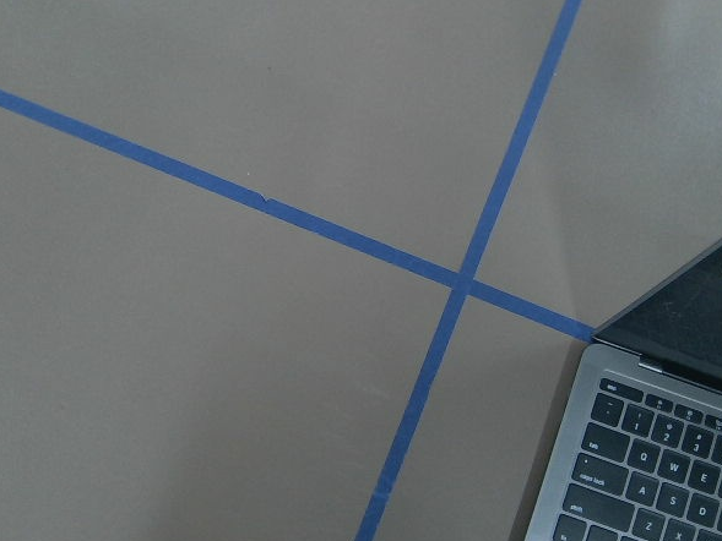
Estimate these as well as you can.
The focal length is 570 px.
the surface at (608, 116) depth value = 364 millimeters
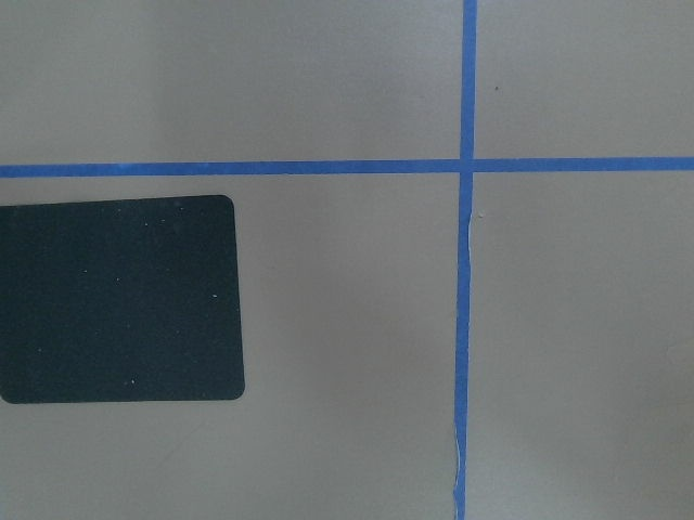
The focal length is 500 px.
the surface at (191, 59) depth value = 385 millimeters
